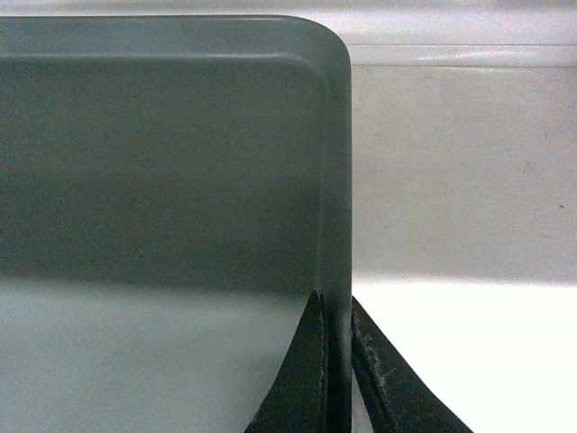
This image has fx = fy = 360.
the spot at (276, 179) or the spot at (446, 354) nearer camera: the spot at (276, 179)
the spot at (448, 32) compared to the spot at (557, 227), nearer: the spot at (557, 227)
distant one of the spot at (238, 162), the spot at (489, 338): the spot at (489, 338)
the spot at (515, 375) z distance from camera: 18.3 cm
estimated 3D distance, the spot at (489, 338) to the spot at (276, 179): 15.0 cm
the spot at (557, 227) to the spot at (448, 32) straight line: 18.5 cm
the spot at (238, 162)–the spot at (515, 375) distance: 17.4 cm
